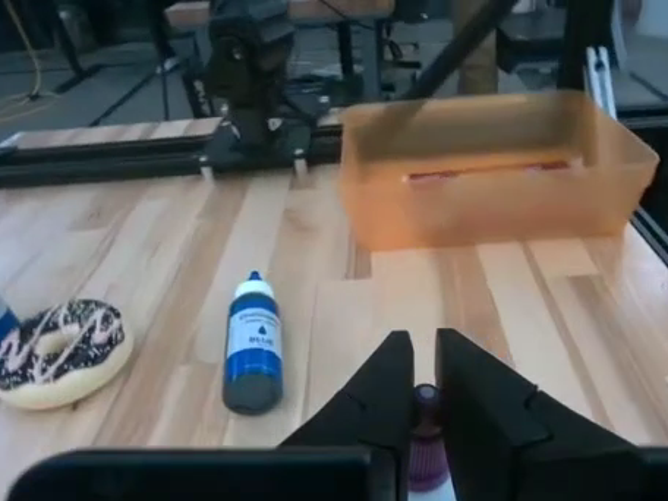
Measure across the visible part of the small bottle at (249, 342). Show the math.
Actual size ≈ 3.1 cm
Endpoints: (227, 342), (280, 342)
Apparent size = 280 − 227 = 53 px
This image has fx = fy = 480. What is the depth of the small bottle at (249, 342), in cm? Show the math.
Depth = focal length × actual size ÷ apparent size = 480 × 3.1 ÷ 53 = 28.1 cm
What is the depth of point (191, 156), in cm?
55.5
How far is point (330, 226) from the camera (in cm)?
44.8
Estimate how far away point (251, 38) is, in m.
0.464
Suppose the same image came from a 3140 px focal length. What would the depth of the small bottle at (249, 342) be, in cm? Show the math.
Depth = focal length × actual size ÷ apparent size = 3140 × 3.1 ÷ 53 = 183.7 cm
